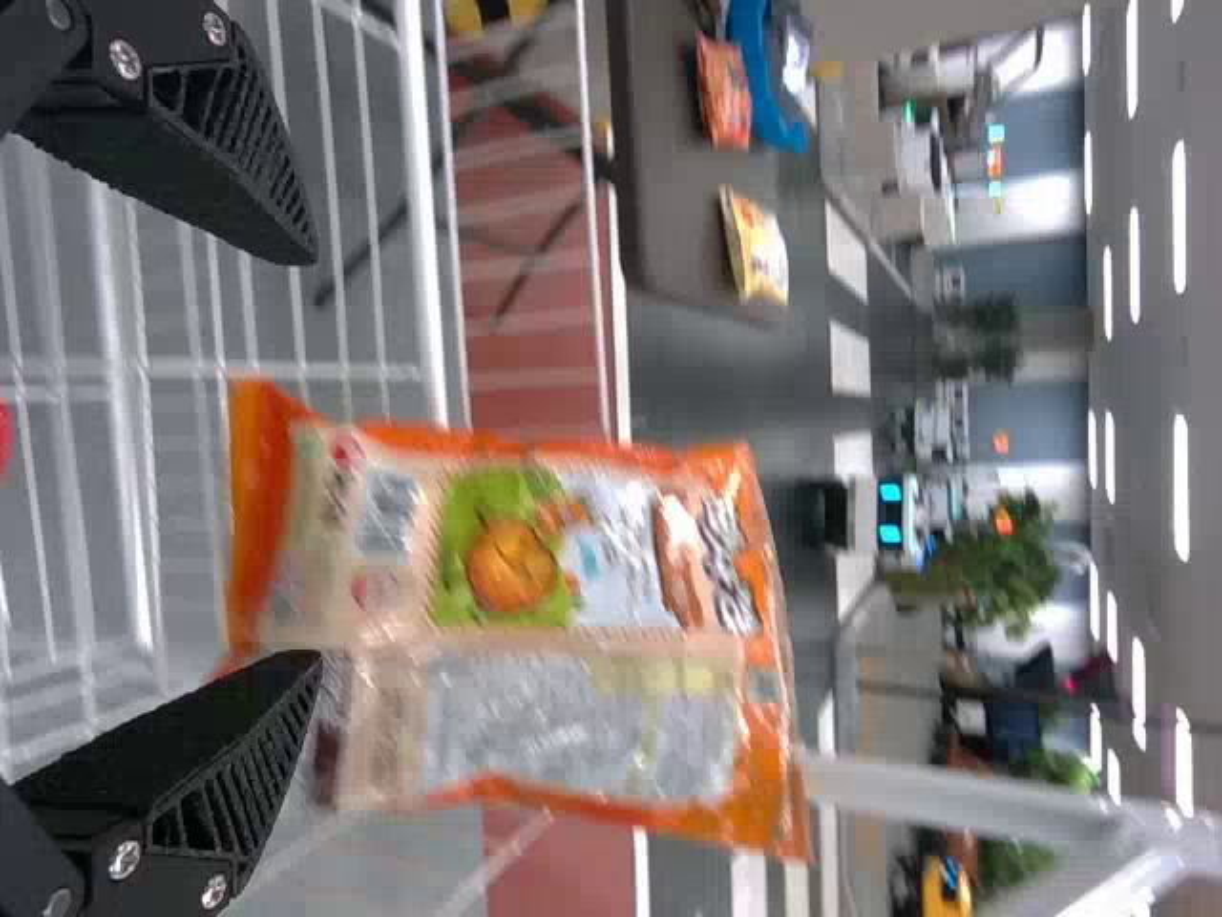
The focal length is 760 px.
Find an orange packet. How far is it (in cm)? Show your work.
Position in the image: (722, 92)
Edges: (721, 41), (727, 148)
Apparent size = sqrt((727 - 721)^2 + (148 - 41)^2) = 107 px
Physical size: about 16.9 cm
Depth = focal length * physical size / apparent size = 760 * 16.9 / 107 = 120.0 cm
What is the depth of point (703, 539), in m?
0.306
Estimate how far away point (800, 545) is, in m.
4.695
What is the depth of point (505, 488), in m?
0.281
